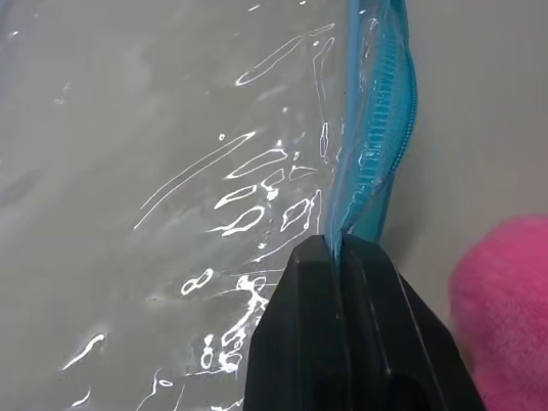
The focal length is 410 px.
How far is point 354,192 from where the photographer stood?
9.2cm

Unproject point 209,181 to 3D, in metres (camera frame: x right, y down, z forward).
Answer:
(-0.022, -0.008, 0.139)

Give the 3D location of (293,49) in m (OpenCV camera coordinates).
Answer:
(0.007, -0.057, 0.149)

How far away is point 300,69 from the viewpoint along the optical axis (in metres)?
0.145

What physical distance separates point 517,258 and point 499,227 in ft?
0.034

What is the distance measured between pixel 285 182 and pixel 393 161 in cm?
4.1

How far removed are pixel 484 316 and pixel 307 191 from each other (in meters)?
0.060

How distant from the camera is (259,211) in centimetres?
12.9

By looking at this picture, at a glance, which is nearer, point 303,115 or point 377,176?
point 377,176

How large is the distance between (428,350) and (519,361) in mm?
50

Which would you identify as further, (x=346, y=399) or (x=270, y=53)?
(x=270, y=53)

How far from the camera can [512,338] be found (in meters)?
0.092

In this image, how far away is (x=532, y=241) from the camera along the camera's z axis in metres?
0.101

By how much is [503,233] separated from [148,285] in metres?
0.108

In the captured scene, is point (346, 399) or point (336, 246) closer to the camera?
point (346, 399)

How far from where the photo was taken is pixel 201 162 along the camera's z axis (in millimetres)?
144

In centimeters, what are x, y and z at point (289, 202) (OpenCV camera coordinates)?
(0.5, -0.1, 12.7)

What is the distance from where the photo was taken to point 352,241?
82 mm

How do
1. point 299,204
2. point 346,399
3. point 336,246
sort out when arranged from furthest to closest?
point 299,204 → point 336,246 → point 346,399

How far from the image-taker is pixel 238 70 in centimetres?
15.5

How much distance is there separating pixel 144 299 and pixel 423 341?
0.315 ft

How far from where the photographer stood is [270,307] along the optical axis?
7.1cm

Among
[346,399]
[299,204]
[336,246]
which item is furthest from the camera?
[299,204]
